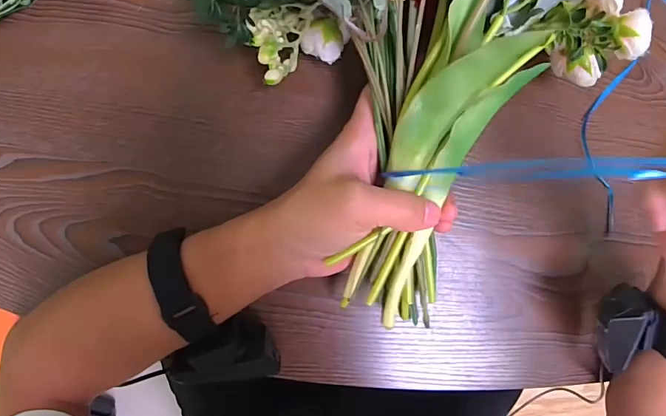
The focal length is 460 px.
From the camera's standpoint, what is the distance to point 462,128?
0.252m

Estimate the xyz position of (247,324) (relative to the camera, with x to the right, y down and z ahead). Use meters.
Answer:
(-0.054, 0.074, 0.277)

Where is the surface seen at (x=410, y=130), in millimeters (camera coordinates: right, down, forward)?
(42, -42, 241)

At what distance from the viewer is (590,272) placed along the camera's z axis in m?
0.322

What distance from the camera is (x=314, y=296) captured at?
1.027ft

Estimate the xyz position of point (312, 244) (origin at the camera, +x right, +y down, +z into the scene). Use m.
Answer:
(-0.011, 0.020, 0.251)

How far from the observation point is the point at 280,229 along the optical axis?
0.252 metres

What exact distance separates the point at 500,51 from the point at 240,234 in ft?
0.563

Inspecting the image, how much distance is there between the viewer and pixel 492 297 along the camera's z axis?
320 mm

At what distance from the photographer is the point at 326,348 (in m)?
0.314

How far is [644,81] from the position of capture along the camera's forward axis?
0.334 meters

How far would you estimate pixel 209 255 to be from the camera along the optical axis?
253 millimetres

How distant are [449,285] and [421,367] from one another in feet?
0.212

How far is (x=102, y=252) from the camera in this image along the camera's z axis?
305 millimetres
